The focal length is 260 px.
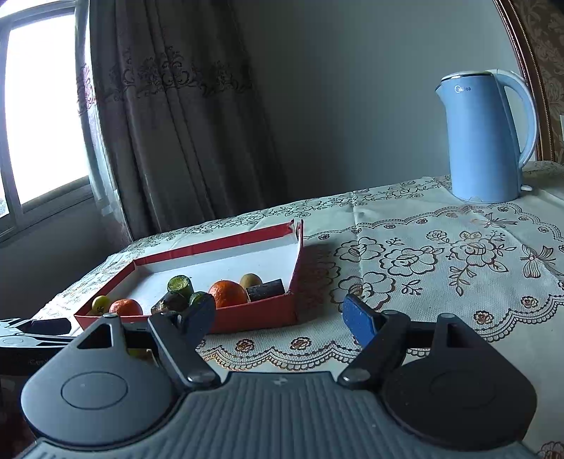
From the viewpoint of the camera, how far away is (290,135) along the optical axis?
126.4cm

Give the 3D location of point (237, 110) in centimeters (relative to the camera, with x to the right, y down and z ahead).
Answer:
(-20.6, -60.9, 118.5)

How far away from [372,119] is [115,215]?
107.2 cm

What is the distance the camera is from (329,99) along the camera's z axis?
1069 mm

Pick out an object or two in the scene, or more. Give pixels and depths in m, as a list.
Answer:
- tray (261,314): 0.228 m
- light blue kettle (486,137): 0.314 m

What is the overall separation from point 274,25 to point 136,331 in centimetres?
148.0

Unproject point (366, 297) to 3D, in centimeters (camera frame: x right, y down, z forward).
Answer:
(8.3, 5.9, 23.8)

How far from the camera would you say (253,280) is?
284mm

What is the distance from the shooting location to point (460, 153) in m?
0.370

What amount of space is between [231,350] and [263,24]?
58.86 inches

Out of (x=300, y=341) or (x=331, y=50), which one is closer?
(x=300, y=341)

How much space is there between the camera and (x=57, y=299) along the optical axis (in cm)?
45.0

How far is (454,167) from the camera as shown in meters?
0.403

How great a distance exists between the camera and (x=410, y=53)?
2.487 ft

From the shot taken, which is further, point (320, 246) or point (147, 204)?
point (147, 204)

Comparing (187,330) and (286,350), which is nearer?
(187,330)

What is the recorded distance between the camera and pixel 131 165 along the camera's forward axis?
0.791m

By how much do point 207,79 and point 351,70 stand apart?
0.675 m
